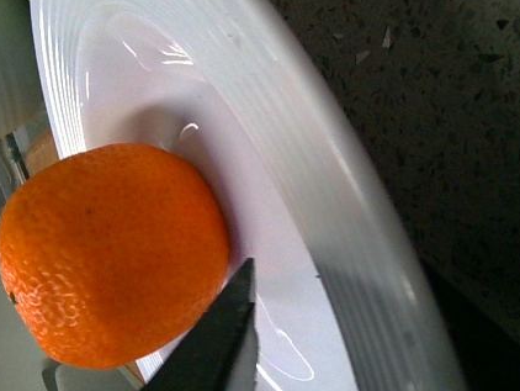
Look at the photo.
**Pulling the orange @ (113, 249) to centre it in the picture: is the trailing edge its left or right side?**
Left.

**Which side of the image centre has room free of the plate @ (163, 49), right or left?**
Right.

